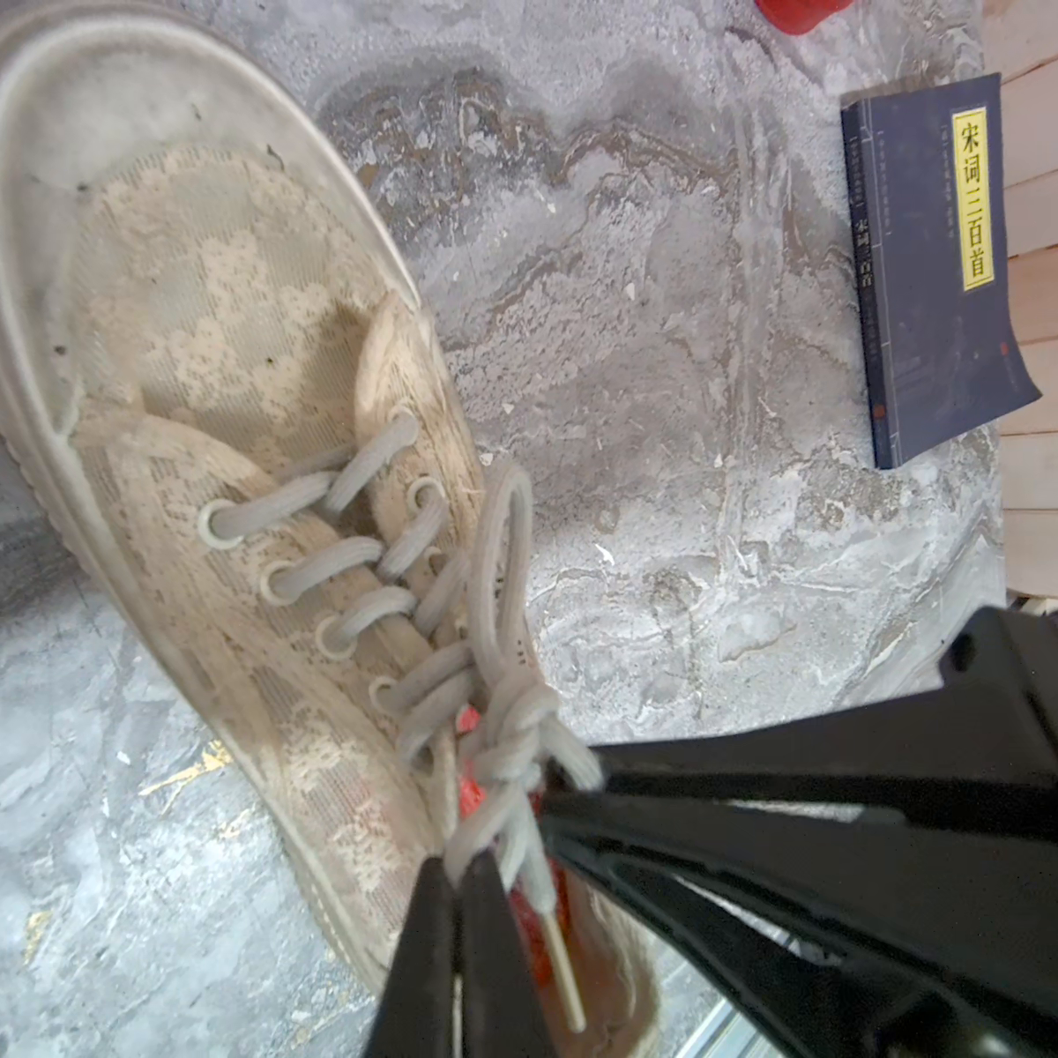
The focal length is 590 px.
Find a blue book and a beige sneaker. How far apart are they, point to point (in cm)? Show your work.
Blue book: at (922, 141), depth ≈ 32.2 cm
Beige sneaker: at (182, 299), depth ≈ 11.7 cm
Difference across the image ≈ 34.6 cm
Depth difference = 32.2 - 11.7 = 20.5 cm
Total distance = √(difference across the image² + depth difference²) = √(34.6² + 20.5²) = 40.2 cm
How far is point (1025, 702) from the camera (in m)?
0.100
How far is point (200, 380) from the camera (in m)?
0.121
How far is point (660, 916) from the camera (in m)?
0.113
